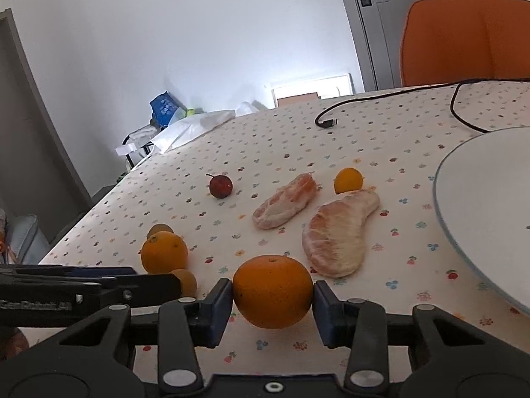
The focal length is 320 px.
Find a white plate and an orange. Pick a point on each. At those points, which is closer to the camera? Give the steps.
White plate: pixel (494, 187), depth ≈ 19.3 cm
Orange: pixel (270, 287), depth ≈ 12.3 cm
Compare the depths: 12.3 < 19.3
Closer to the camera: orange
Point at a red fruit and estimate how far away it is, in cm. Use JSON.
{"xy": [221, 184], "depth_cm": 32.7}
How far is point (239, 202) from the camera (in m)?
0.31
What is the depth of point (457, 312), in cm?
14.5
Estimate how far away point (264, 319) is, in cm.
12.4
